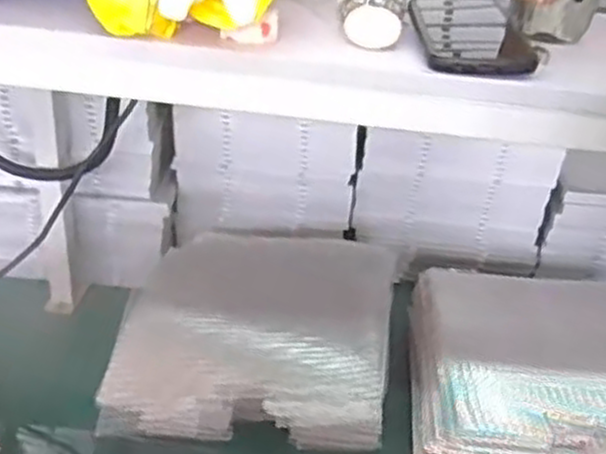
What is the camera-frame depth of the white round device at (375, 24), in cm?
61.9
